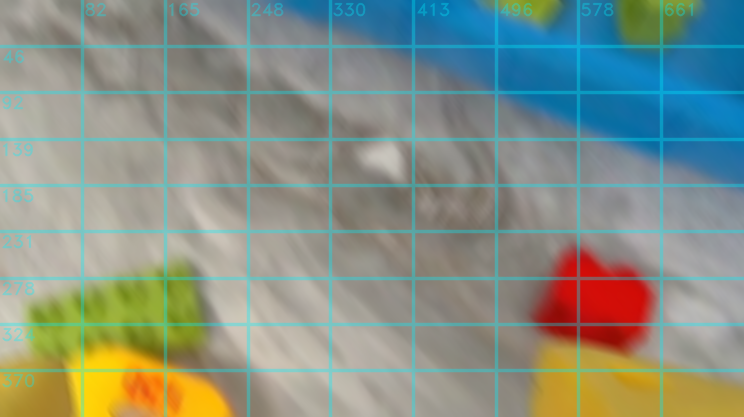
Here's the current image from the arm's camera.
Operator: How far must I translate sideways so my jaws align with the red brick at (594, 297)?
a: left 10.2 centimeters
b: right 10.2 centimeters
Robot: b
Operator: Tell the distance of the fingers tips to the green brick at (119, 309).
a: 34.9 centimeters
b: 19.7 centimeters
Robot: b
